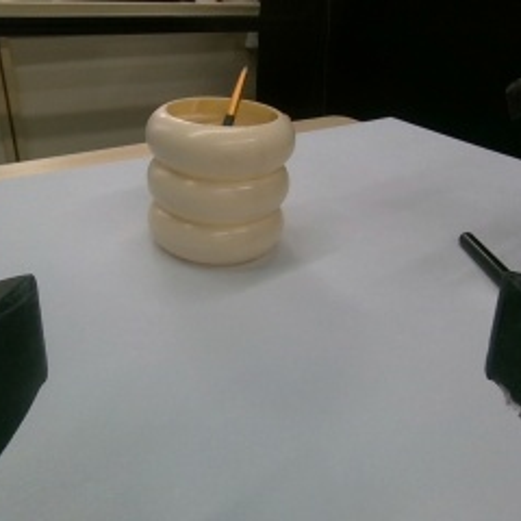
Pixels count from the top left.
[request] I need the actual distance from the cup at (218, 168) to the thin orange-tipped stick at (237, 92), not the on-screen one.
[reply] A string stretched from the cup at (218, 168) to the thin orange-tipped stick at (237, 92) would measure 8.6 cm.
[request] need width of the cup
[reply] The cup is approximately 9.6 cm in width.
[request] The cup and the thin orange-tipped stick: which is further from the camera?
[reply] Comparing the cup with the thin orange-tipped stick, the object at greater depth is the thin orange-tipped stick.
